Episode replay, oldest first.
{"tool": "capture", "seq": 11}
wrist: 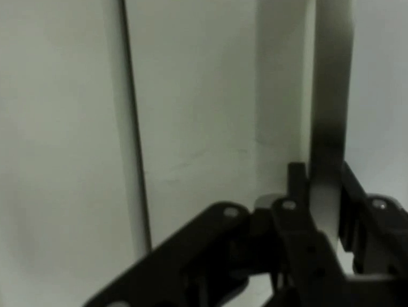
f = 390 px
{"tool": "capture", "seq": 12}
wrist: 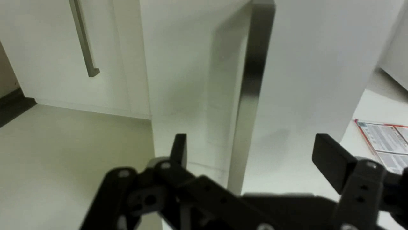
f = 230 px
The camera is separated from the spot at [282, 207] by 0.089 m.
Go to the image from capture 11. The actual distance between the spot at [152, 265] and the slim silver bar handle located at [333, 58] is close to 0.086 m.
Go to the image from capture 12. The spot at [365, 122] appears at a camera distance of 0.735 m.
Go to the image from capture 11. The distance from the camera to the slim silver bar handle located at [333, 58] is 0.126 m.
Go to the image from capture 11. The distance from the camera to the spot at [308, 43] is 0.156 m.
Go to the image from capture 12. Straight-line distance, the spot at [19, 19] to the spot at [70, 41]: 0.141 m.
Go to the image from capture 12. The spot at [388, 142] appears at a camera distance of 0.664 m.
